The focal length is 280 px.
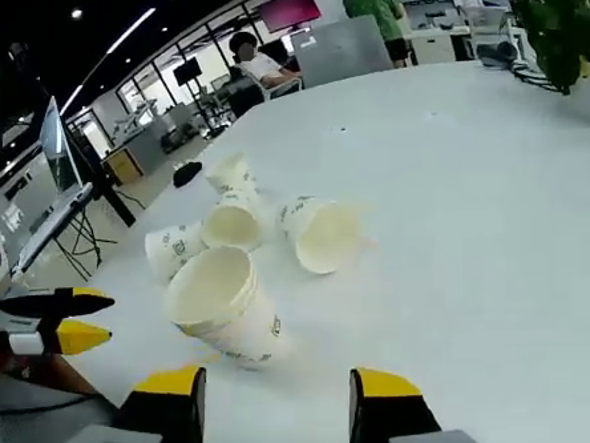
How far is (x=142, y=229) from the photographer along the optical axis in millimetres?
574

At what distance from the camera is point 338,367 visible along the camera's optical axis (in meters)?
0.199

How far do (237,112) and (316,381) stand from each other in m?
4.351

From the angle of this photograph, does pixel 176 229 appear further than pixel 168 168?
No

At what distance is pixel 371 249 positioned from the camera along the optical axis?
0.287 meters

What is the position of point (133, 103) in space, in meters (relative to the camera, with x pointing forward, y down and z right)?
(4.886, -2.590, -3.394)

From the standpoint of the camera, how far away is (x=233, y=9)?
4.074 m

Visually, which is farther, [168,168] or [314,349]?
[168,168]

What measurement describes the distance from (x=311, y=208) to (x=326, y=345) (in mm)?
125

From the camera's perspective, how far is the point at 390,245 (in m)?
0.281

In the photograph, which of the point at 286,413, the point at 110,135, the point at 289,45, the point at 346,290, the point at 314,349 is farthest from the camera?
the point at 110,135

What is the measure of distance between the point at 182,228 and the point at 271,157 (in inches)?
11.54

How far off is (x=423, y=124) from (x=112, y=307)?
64.3 centimetres

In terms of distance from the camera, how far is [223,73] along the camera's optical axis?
4.820 m

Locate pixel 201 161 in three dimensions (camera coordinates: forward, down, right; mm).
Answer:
(779, -178, -273)

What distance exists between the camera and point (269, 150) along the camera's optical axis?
2.039 feet

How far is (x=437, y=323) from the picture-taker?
0.195 m

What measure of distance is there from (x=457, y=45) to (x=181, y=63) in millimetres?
4879

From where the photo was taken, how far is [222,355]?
0.244 m

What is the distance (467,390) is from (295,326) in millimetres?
161

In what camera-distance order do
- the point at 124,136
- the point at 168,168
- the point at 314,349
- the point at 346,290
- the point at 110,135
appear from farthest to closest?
the point at 110,135 > the point at 124,136 > the point at 168,168 > the point at 346,290 > the point at 314,349

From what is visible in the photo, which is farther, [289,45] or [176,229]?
[289,45]

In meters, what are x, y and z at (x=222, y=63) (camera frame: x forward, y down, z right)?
(4.714, -3.112, -1.355)
